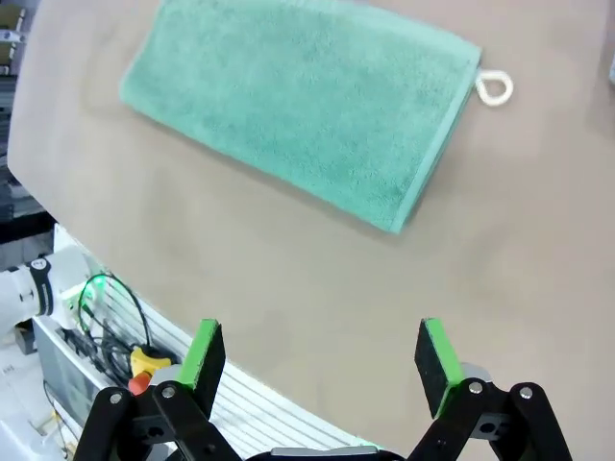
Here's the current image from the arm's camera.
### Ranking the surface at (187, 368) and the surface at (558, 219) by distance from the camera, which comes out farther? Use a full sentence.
Between the surface at (187, 368) and the surface at (558, 219), the object deeper in the scene is the surface at (558, 219).

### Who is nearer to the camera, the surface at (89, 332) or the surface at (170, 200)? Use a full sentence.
Of the surface at (89, 332) and the surface at (170, 200), the one in front from the camera's view is the surface at (170, 200).

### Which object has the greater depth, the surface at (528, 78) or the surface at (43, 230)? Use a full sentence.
Between the surface at (528, 78) and the surface at (43, 230), the more distant from the lens is the surface at (43, 230).

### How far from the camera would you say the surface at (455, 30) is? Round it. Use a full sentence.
The surface at (455, 30) lies at roughly 23 centimeters from the camera.

